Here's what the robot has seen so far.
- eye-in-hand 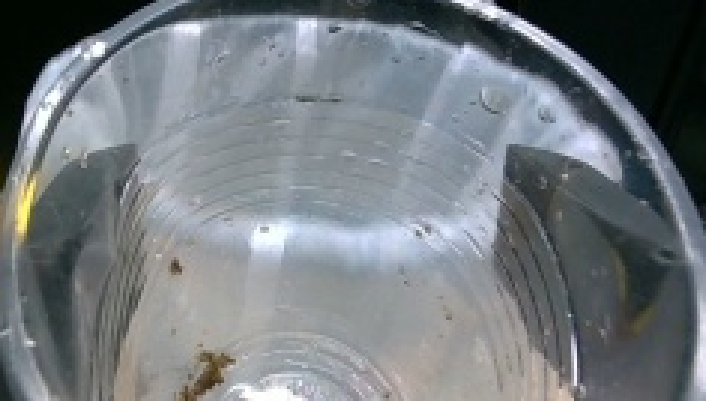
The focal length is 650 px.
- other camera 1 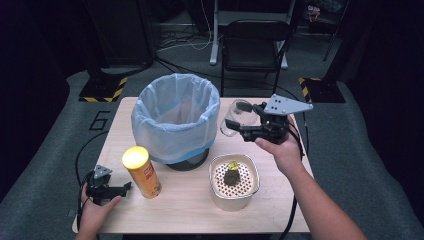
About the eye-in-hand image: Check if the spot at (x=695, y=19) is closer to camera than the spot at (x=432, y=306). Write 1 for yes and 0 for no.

0

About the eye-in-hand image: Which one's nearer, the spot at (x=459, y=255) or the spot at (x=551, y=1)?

the spot at (x=459, y=255)

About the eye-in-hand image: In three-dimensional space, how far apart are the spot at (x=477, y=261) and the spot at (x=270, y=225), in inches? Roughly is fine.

approximately 2in

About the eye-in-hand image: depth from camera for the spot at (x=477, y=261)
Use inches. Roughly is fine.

approximately 6in

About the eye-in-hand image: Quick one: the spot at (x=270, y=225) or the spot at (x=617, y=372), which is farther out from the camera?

the spot at (x=270, y=225)

